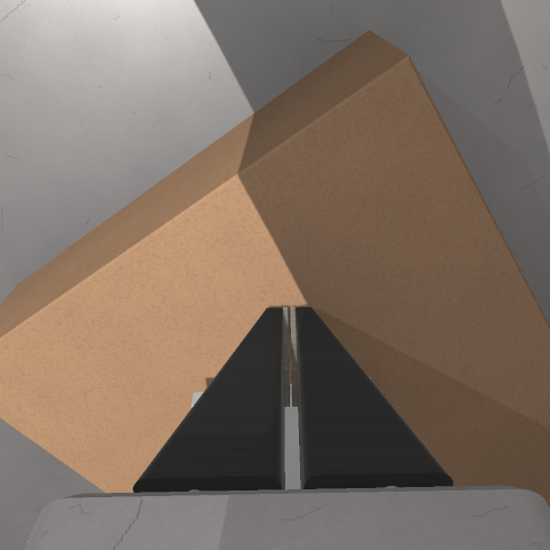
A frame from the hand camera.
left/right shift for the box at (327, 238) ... Right by 1.2 cm
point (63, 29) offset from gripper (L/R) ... Left by 8.0 cm
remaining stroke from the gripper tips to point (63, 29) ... 6.2 cm
